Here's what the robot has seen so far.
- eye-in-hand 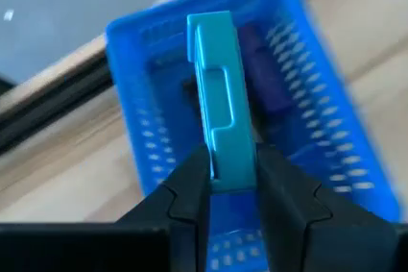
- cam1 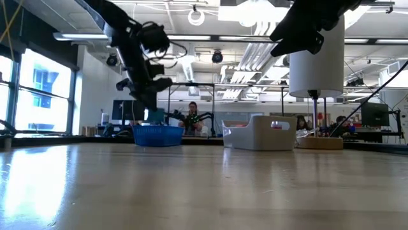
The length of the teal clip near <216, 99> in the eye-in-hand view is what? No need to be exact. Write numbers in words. sixty millimetres
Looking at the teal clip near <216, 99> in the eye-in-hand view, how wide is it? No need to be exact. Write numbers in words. sixteen millimetres
